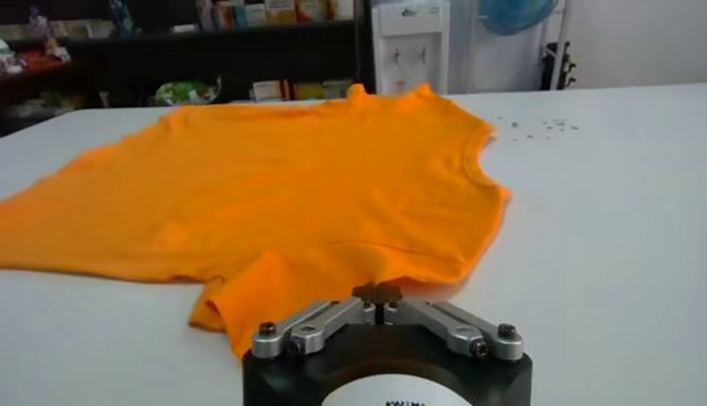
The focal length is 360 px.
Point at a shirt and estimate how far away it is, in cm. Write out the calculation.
Pixel: (286, 188)
Edges: (85, 274), (491, 137)
Span in pixels = sqrt((491 - 85)^2 + (274 - 137)^2) = 428 px
True span ≈ 43.7 cm
Depth = focal length * true span / span in pixels = 360 * 43.7 / 428 = 36.8 cm
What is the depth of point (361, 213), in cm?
32.7
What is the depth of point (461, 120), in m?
0.492
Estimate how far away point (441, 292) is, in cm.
24.3
